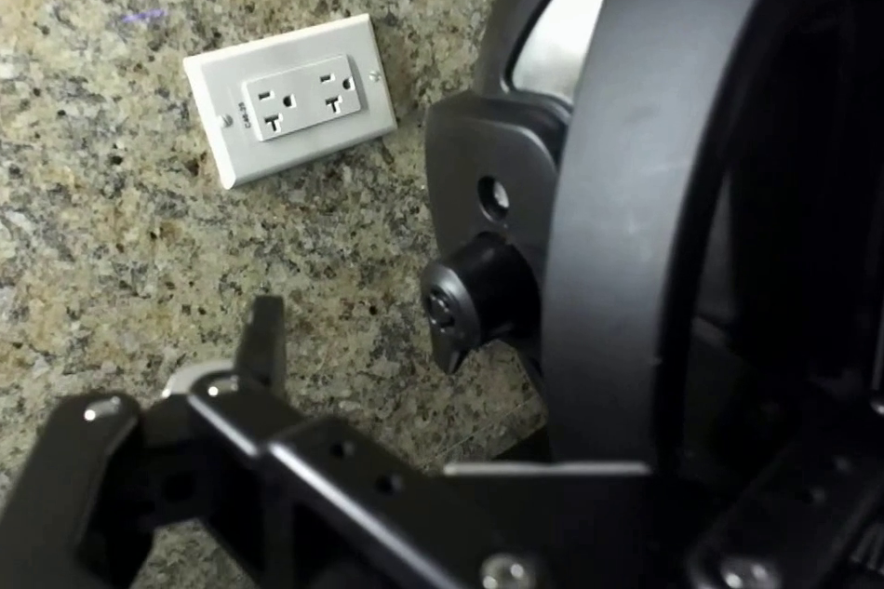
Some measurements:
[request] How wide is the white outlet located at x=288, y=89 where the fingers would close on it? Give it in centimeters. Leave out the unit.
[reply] 7.0
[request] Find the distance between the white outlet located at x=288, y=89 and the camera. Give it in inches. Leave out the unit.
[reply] 15.1
